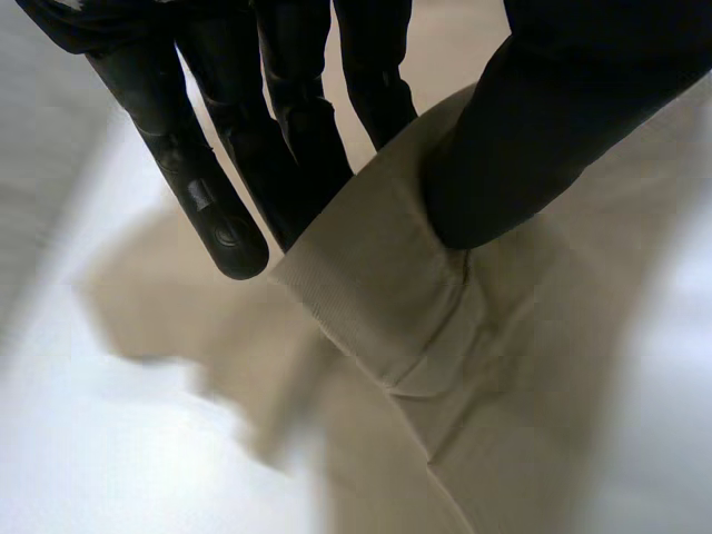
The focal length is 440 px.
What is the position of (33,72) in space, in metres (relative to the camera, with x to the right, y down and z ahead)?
(-0.488, -0.299, 0.654)

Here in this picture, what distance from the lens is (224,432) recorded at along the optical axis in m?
0.314

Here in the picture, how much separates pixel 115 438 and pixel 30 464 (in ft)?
0.524

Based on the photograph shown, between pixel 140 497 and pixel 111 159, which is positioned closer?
pixel 140 497

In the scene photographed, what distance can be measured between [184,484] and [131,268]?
276mm

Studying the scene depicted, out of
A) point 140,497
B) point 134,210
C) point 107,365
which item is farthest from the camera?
point 134,210

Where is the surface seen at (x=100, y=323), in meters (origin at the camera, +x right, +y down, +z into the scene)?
(-0.289, 0.059, 0.488)

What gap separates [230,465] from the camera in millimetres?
302

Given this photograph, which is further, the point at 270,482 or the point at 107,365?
the point at 107,365

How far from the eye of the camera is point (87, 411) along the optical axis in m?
0.426

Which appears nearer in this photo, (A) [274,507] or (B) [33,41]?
(A) [274,507]

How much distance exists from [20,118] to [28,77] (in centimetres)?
6.5

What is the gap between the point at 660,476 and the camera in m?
0.206

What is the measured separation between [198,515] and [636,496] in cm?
26.6

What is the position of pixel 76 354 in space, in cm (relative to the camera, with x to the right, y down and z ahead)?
(-32.2, 9.6, 49.6)

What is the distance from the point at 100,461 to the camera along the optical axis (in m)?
0.377

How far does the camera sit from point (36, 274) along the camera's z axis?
2.164ft

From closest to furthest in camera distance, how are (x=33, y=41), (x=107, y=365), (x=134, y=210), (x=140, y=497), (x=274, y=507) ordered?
(x=274, y=507) → (x=140, y=497) → (x=107, y=365) → (x=134, y=210) → (x=33, y=41)

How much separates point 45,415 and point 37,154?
407 mm

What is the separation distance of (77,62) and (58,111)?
0.091 meters

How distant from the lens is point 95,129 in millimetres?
720

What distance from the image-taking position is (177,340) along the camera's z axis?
15.21 inches

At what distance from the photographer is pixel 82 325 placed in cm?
51.9
